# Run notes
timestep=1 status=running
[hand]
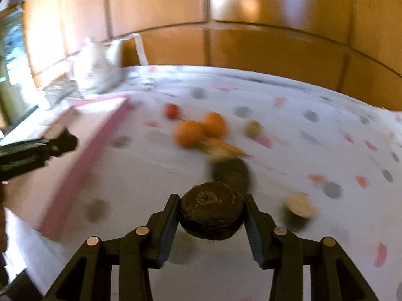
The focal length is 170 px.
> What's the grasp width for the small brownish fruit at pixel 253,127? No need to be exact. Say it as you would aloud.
Three centimetres.
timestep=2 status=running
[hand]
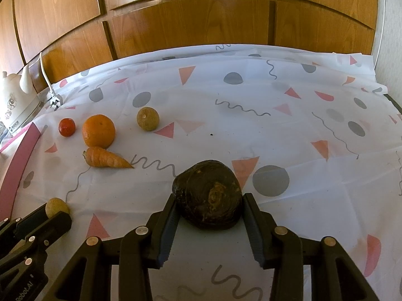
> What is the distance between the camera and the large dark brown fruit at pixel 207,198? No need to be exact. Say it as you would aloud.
Ten centimetres.
